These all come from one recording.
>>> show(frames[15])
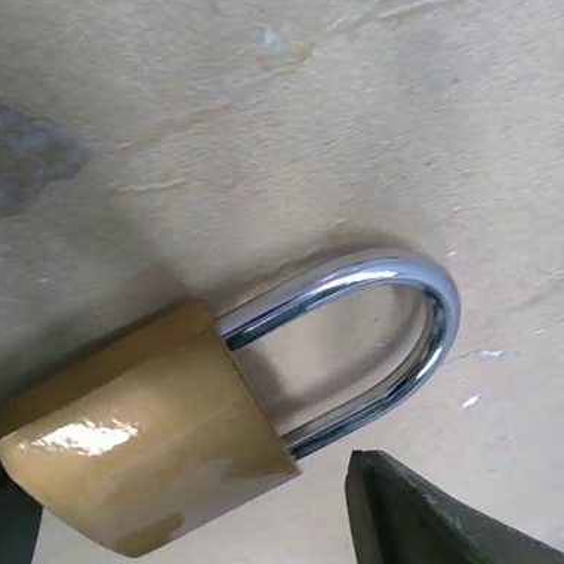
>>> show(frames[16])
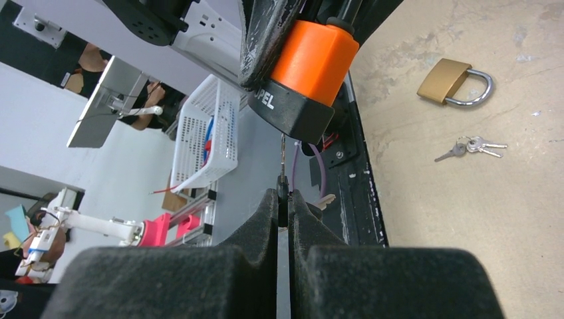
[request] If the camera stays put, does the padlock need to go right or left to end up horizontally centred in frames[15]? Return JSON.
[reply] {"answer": "right"}
